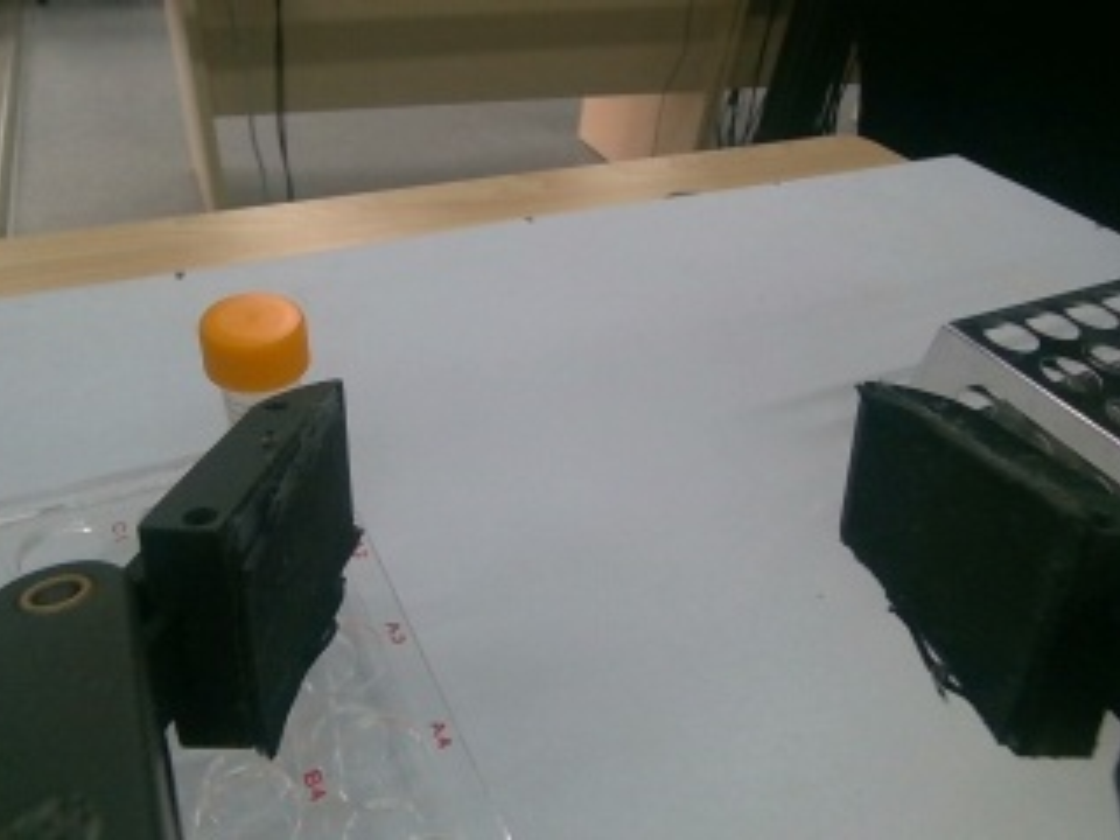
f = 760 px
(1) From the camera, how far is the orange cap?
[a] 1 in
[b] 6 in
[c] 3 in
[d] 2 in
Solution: [b] 6 in
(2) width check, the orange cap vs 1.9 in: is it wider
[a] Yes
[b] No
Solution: [b] No
